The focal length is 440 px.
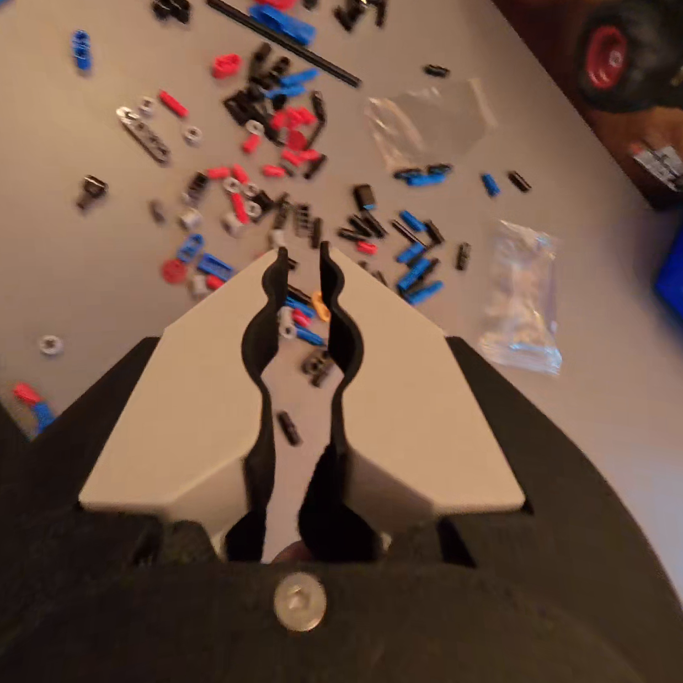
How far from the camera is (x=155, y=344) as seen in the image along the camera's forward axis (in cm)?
8.9

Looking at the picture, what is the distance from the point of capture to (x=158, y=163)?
0.199 m

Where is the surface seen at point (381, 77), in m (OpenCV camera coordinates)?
(0.023, -0.160, 0.255)

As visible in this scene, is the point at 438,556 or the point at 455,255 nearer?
the point at 438,556

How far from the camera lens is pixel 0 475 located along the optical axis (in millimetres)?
151

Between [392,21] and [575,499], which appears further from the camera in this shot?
[392,21]

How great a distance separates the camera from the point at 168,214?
0.199 meters

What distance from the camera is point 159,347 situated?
0.291 feet

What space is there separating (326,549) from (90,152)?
20.9 cm

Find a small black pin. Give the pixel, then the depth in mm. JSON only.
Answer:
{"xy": [287, 426], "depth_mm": 208}

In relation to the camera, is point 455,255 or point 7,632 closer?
point 7,632

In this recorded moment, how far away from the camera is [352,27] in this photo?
0.248 meters

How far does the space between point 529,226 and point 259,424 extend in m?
0.264

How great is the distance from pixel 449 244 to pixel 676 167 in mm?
175

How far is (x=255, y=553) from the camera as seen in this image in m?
0.200

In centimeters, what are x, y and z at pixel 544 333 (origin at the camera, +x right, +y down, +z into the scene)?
(12.0, -0.7, 27.8)

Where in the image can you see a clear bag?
(520, 309)

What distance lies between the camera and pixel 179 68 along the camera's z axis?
20.7 centimetres

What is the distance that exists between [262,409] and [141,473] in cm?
2.1
